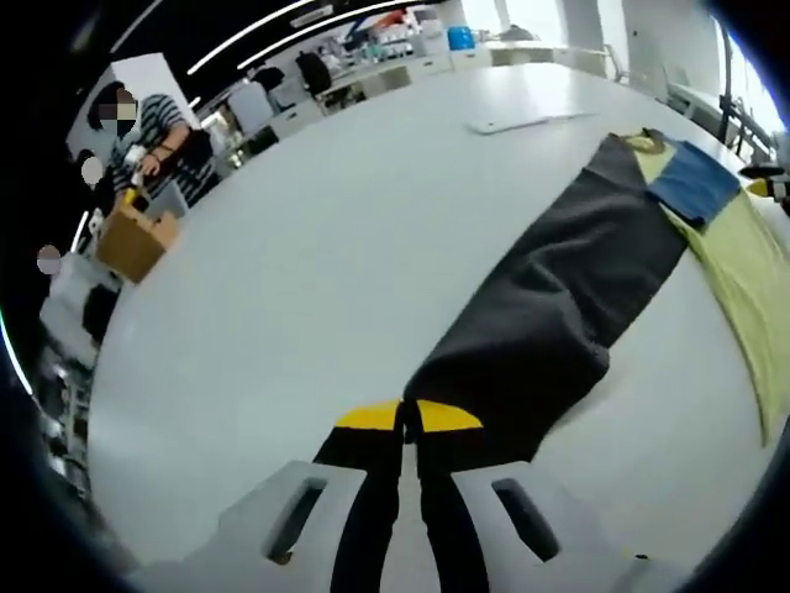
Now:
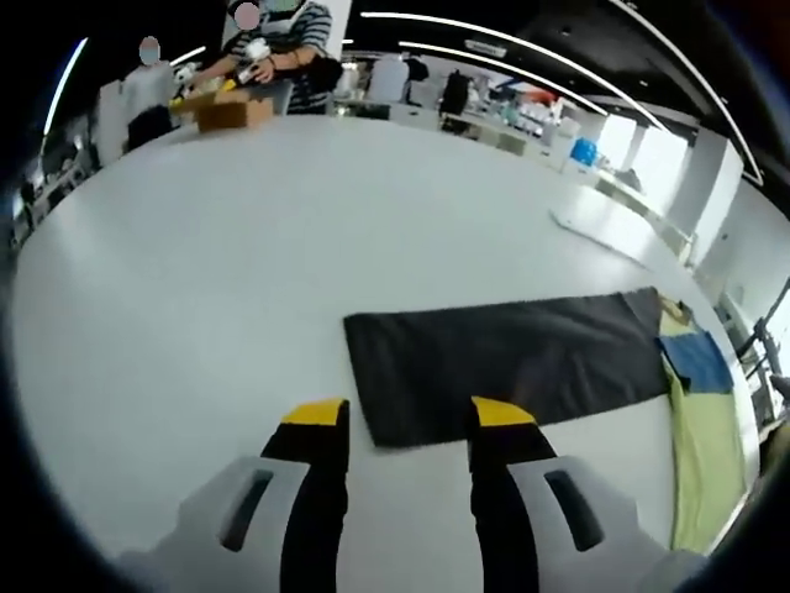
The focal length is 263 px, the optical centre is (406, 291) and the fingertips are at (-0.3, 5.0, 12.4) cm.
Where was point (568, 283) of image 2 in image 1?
[533, 193]
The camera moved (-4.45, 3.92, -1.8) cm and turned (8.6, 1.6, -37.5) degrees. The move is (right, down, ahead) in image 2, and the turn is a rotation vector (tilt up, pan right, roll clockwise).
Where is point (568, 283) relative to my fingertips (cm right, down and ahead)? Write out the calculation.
In image 1: (533, 193)
Lens distortion: large, but it mostly cancels out here
Corrected for the turn = (533, 193) rotated by (-8.6, -1.6, 37.5) degrees = (542, 325)
Parallax in y = 325 - 283 = 42 px
Pixels from centre = 325 - 291 = 34 px
Depth = (focal length * move down - pixels from centre * move ahead) / parallax = (263 * 3.92 - 34 * (-1.8)) / 42 = (1030.96 - (-61.2)) / 42 = 1092.16 / 42 = 26.0 cm
Right of the camera ~ 18.6 cm
Down from the camera ~ -0.9 cm
Offset = (right, down, depth) - fingertips = (18.6, -0.9, 26.0) - (-0.3, 5.0, 12.4) = (18.9, -5.9, 13.6) cm
Between the fingers? no
